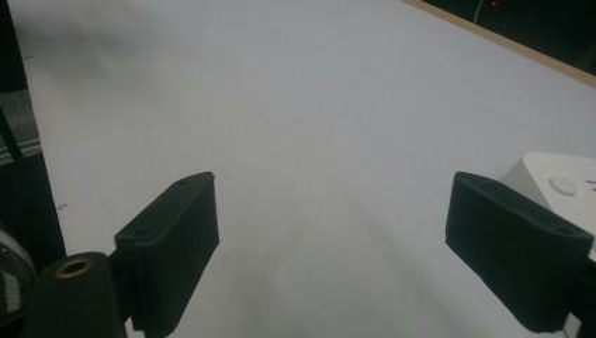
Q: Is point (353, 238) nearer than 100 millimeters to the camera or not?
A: no
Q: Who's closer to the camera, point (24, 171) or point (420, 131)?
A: point (420, 131)
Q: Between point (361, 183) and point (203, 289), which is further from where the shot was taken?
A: point (361, 183)
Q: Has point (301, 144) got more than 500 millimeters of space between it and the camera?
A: no
